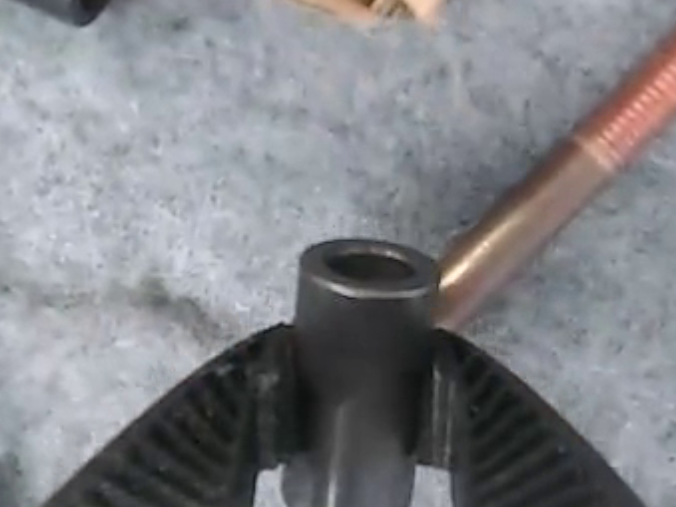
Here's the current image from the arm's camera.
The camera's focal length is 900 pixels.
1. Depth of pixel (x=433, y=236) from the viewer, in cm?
about 14.3 cm
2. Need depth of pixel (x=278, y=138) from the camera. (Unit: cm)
about 14.2 cm
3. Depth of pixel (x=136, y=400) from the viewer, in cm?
about 15.0 cm
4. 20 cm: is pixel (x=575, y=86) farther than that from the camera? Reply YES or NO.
NO
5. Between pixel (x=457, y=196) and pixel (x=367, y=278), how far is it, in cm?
about 2.8 cm
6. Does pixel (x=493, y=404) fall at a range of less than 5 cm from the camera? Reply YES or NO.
NO
